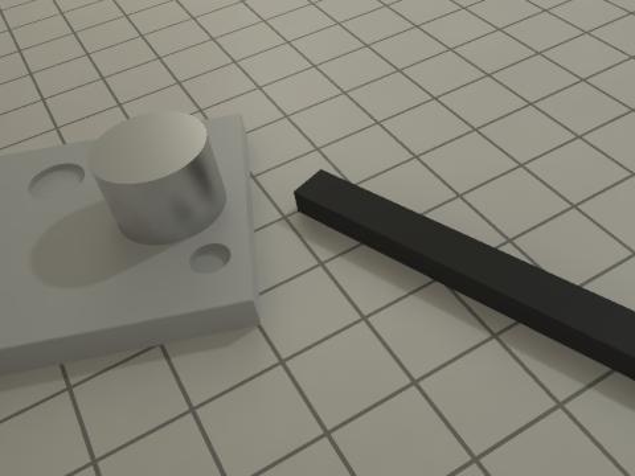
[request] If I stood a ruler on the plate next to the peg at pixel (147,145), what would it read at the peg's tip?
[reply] 0.038 m
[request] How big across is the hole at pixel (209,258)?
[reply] 0.019 m
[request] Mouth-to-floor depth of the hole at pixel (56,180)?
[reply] 0.004 m
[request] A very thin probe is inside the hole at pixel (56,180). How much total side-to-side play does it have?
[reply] 0.030 m
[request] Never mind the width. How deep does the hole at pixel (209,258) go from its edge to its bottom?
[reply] 0.005 m
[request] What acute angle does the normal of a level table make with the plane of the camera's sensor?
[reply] 44°
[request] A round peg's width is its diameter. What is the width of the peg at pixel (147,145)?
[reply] 0.055 m
